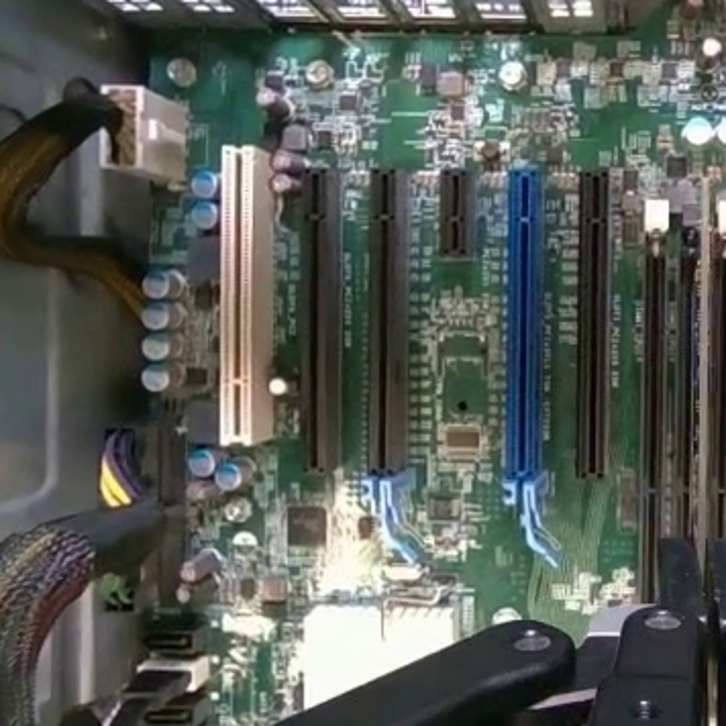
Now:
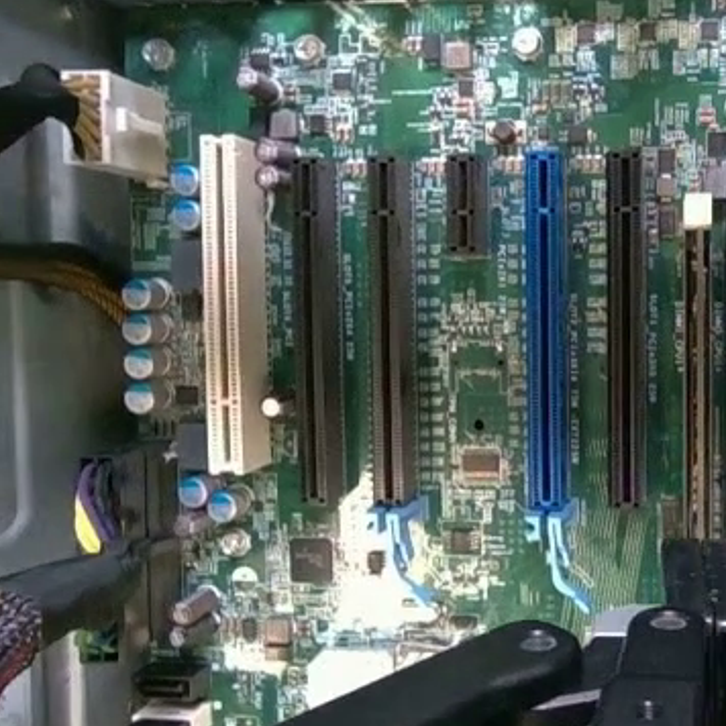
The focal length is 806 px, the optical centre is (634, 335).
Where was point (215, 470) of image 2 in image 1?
[225, 441]
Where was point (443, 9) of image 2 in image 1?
[439, 43]
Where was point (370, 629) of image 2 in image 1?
[359, 587]
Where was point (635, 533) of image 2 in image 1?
[597, 501]
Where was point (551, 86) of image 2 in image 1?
[532, 113]
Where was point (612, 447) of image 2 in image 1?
[580, 426]
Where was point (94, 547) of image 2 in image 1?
[123, 502]
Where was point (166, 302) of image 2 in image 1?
[181, 293]
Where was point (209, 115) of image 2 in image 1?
[225, 127]
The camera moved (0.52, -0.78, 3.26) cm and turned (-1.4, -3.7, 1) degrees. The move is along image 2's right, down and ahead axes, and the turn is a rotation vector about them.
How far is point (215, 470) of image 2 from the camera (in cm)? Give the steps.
In image 1: (225, 441)
Lens distortion: small
Without the rotation = (225, 441) rotated by (1.4, 3.7, -1) degrees = (291, 425)
Disparity in x = 291 - 215 = 76 px
Pixels from centre = 291 - 634 = -343 px
Depth = (focal length · move right - pixels from centre · move ahead) / disparity = (806 · 0.52 - (-343) · 3.26) / 76 = (419.12 - (-1118.18)) / 76 = 1537.3 / 76 = 20.2 cm
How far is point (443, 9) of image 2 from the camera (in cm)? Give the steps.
In image 1: (439, 43)
Lens distortion: small
Without the rotation = (439, 43) rotated by (1.4, 3.7, -1) degrees = (487, 28)
Disparity in x = 487 - 443 = 44 px
Pixels from centre = 487 - 634 = -147 px
Depth = (focal length · move right - pixels from centre · move ahead) / disparity = (806 · 0.52 - (-147) · 3.26) / 44 = (419.12 - (-479.22)) / 44 = 898.34 / 44 = 20.4 cm
